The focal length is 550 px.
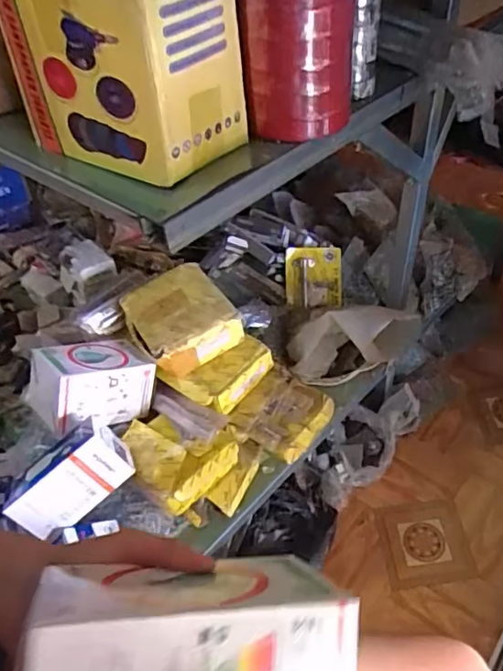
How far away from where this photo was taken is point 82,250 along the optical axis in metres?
1.175

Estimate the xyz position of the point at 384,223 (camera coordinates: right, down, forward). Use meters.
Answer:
(0.291, -0.228, 1.170)

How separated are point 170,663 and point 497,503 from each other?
0.974 meters

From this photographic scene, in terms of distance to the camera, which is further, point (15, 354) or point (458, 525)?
point (15, 354)

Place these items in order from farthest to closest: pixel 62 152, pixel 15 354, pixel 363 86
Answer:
pixel 15 354, pixel 363 86, pixel 62 152

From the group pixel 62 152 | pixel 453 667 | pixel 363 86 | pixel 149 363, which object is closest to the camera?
pixel 453 667

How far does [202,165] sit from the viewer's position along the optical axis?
546 mm

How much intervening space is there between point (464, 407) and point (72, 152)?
0.956 meters

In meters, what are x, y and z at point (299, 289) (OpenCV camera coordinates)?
(0.101, -0.081, 1.081)

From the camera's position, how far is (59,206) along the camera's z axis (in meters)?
1.449

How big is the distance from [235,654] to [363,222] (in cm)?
105.5

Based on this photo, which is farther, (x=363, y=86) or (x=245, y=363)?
(x=245, y=363)

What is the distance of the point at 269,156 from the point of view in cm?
55.1

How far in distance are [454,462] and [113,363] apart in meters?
0.715

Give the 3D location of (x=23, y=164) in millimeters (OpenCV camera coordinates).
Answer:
(-214, -159, 582)

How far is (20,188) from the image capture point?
1.355 meters

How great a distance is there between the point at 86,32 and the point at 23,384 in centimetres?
74.8

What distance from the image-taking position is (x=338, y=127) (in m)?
0.593

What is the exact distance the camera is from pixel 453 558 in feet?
3.133

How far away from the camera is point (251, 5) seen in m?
0.491

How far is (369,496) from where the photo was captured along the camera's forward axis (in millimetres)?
1062

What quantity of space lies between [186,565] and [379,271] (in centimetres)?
88.1

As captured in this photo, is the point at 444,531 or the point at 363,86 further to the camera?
the point at 444,531
